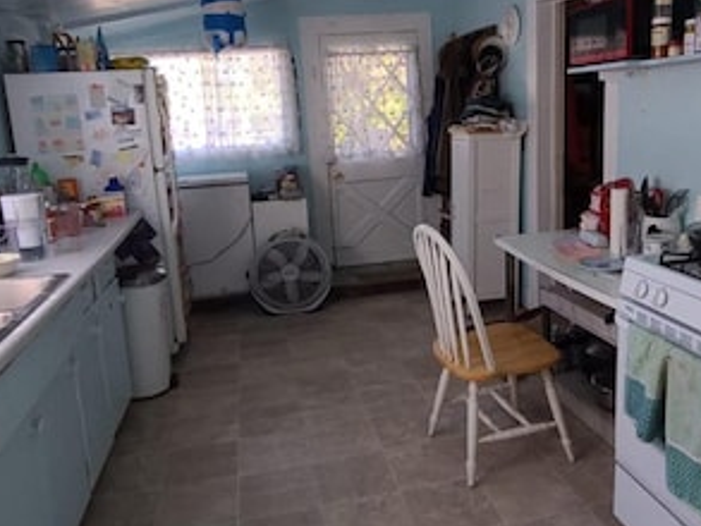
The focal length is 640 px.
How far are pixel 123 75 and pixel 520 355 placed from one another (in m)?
2.38

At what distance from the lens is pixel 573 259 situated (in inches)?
95.2

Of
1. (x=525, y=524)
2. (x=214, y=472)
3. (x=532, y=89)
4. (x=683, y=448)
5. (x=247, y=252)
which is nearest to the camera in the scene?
(x=683, y=448)

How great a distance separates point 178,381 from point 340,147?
88.8 inches

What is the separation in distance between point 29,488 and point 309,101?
11.5ft

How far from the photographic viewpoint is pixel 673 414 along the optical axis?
5.06 feet

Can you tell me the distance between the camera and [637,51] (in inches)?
88.2

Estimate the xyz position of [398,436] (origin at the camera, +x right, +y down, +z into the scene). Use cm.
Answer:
(21, 71, 268)

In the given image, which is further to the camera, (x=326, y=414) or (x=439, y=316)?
(x=326, y=414)

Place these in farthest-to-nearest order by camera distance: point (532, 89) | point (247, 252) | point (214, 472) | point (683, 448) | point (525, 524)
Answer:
point (247, 252) → point (532, 89) → point (214, 472) → point (525, 524) → point (683, 448)

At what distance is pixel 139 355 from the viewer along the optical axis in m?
3.12

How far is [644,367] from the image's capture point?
5.41 feet

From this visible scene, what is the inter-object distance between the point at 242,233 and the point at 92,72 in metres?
1.53

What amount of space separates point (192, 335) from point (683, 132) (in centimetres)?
296

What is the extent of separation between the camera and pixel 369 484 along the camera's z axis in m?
2.37

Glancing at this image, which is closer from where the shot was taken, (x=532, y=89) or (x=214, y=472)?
(x=214, y=472)

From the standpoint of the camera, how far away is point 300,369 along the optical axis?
342 cm

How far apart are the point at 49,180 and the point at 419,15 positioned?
2.90m

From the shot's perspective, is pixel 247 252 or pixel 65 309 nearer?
pixel 65 309

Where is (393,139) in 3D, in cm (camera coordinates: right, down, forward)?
(35, -98, 491)

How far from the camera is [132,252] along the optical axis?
3306mm

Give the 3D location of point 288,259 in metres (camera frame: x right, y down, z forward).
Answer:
(-0.39, -0.04, 4.17)

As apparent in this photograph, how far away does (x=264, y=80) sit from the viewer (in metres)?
4.67
